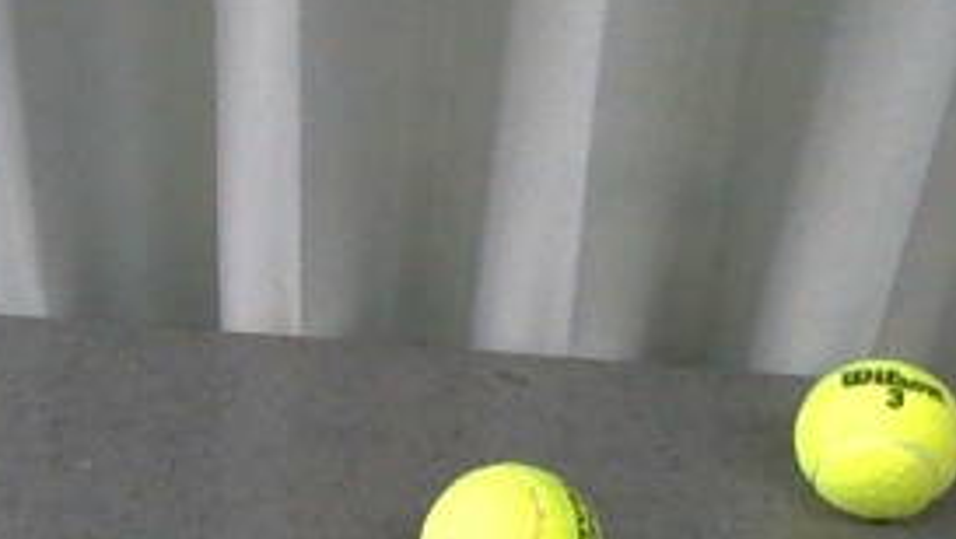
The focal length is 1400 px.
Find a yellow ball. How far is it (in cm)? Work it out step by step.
Location: (884, 421)
Opposite edges: (880, 358), (880, 519)
Size in pixels = 519 - 358 = 161 px
True size: about 6.9 cm
Depth = focal length * true size / size in pixels = 1400 * 6.9 / 161 = 60.0 cm
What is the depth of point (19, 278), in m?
0.716
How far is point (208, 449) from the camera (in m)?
0.628
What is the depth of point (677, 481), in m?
0.626
